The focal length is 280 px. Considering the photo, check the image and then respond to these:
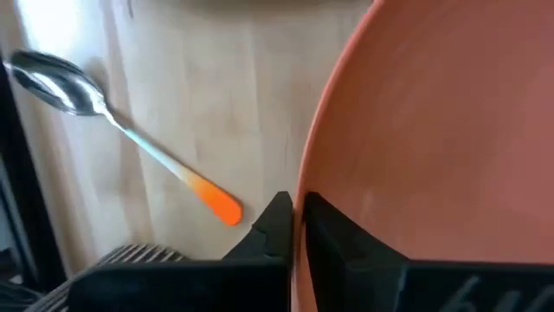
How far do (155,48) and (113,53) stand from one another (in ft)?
0.097

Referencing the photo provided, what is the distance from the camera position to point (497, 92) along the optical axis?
119 mm

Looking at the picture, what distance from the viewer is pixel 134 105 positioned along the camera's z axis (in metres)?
0.180

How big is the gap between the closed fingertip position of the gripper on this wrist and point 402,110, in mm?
57

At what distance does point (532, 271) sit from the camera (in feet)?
0.117

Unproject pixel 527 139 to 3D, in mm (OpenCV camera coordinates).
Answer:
(114, -8, 126)

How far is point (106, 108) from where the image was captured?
18.4 cm

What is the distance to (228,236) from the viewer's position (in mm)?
192

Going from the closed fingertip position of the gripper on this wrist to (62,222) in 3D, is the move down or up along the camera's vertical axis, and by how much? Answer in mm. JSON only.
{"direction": "down", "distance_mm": 32}

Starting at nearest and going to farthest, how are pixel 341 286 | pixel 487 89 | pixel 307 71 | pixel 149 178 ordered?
pixel 341 286 → pixel 487 89 → pixel 307 71 → pixel 149 178

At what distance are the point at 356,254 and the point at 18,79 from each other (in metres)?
0.233

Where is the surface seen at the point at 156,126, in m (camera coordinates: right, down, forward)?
(-0.080, -0.020, 0.181)

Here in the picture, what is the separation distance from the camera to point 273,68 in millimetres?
156

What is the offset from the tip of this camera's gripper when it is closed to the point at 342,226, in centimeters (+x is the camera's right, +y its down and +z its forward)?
(0.7, -0.1, -3.4)

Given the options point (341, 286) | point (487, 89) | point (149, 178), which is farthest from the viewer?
point (149, 178)

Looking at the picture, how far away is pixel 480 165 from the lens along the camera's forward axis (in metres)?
0.130

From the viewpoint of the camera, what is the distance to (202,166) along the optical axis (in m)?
0.182

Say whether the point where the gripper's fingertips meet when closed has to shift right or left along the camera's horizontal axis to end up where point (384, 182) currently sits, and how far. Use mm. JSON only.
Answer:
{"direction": "right", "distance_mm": 37}

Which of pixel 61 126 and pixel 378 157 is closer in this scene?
pixel 378 157

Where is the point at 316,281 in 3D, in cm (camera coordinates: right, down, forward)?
(1.1, 3.6, 8.1)

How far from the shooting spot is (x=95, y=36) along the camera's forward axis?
0.172 meters

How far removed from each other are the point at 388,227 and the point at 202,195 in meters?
0.117

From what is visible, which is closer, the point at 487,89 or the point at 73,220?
the point at 487,89

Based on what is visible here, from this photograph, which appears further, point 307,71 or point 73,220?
point 73,220

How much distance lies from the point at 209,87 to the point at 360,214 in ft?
0.365

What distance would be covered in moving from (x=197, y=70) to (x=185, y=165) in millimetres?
61

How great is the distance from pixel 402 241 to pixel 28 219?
264 mm
